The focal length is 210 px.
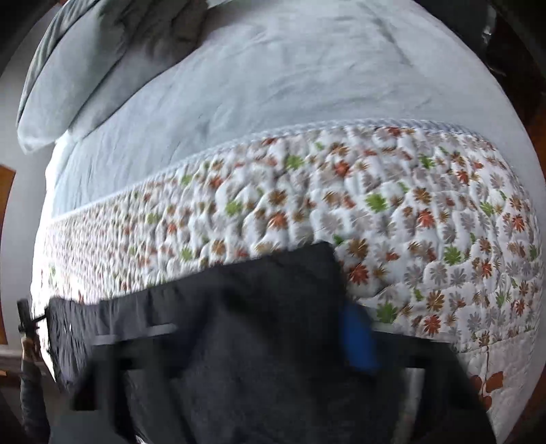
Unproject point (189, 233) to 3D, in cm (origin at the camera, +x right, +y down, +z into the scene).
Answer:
(-7.8, 0.0, 18.9)

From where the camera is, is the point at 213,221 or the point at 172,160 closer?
the point at 213,221

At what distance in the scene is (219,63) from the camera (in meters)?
0.254

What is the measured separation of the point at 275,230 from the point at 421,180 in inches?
4.43

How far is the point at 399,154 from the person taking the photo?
0.413ft

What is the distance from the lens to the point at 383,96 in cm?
14.4

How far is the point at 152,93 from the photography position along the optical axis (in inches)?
12.80

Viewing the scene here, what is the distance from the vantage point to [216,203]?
18.4 cm

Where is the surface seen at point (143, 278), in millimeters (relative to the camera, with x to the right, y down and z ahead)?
(-146, 51, 205)

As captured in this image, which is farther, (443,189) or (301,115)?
(301,115)

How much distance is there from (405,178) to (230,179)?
0.147 metres

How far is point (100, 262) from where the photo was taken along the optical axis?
0.269 metres

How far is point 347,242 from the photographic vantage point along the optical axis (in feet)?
0.424

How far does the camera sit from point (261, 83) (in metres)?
0.208

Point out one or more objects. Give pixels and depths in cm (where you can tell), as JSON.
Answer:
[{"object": "quilt", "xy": [408, 205], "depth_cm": 11.7}, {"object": "grey sheet", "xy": [273, 78], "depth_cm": 20.4}, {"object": "pants", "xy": [238, 307]}]

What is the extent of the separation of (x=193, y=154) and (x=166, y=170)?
0.155 feet

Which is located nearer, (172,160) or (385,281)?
(385,281)

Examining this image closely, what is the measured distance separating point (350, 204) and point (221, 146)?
147 mm
